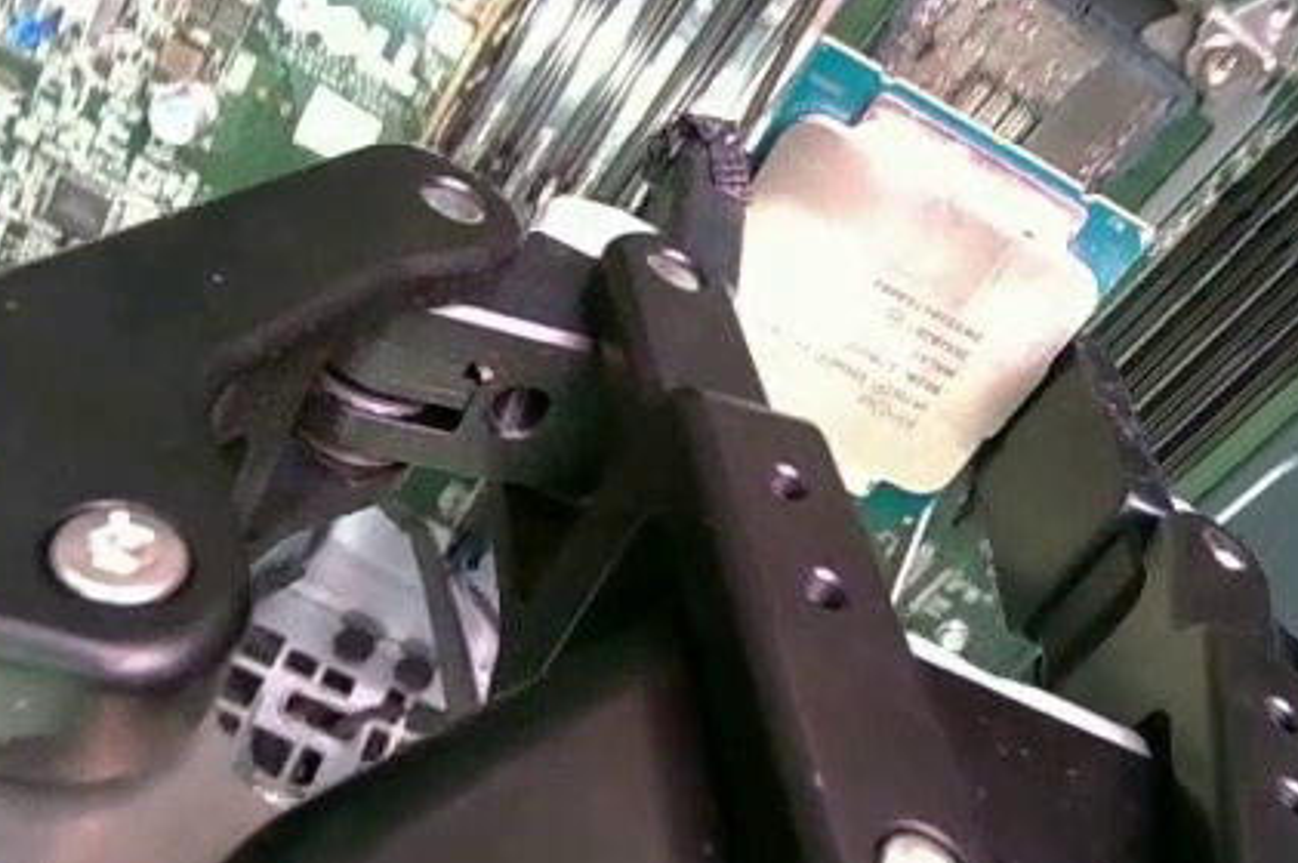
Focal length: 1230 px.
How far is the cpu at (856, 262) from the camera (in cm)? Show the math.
Actual span ≈ 4.4 cm
Edge pixels: (747, 189), (1037, 382)
Apparent span = √((1037 - 747)² + (382 - 189)²) = 348 px
Distance from the camera = focal length · actual span / apparent span = 1230 · 4.4 / 348 = 15.6 cm
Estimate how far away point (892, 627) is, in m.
0.080
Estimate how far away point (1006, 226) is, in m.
0.144
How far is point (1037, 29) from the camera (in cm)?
20.7
